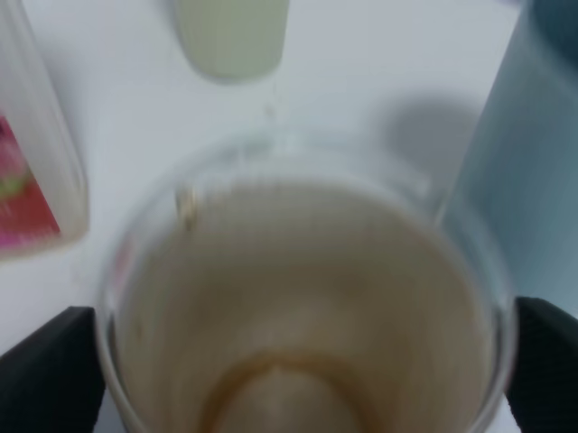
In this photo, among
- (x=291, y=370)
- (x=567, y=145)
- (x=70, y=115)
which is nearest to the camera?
(x=567, y=145)

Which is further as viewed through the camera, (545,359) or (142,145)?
(142,145)

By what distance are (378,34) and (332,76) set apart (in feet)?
0.186

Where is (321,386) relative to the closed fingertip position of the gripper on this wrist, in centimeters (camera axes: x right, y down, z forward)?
(0.7, 2.5, 6.3)

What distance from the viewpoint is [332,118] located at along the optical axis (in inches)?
11.54

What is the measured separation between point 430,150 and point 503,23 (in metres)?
0.150

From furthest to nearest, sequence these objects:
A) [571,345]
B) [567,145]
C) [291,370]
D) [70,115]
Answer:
1. [70,115]
2. [291,370]
3. [567,145]
4. [571,345]

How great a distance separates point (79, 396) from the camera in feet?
0.353

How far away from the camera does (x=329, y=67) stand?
1.065ft

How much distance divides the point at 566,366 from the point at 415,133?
20.4 centimetres

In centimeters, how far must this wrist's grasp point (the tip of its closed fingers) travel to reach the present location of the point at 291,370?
6.8

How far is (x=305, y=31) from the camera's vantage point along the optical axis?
0.349 m

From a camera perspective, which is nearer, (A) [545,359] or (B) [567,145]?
(A) [545,359]

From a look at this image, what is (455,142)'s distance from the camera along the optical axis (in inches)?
11.20

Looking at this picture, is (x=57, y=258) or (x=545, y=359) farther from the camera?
(x=57, y=258)

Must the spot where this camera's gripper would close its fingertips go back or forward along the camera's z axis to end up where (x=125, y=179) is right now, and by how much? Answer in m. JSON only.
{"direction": "forward", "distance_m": 0.139}

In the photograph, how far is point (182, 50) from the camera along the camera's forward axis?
32.7cm

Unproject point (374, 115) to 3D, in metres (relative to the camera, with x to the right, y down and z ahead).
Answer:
(0.047, -0.057, 0.296)

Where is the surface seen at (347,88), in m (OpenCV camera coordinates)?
(0.034, -0.075, 0.311)

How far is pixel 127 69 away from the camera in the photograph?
1.025 ft

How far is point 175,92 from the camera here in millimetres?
302

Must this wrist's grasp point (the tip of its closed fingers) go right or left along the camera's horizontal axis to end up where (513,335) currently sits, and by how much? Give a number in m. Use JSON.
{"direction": "right", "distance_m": 0.043}

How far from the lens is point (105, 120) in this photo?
11.17 inches

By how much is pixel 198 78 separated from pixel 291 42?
6.7cm

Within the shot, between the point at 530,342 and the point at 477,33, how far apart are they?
297mm

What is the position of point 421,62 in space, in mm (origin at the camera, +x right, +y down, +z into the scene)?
(81, -95, 332)

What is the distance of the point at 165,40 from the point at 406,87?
0.148m
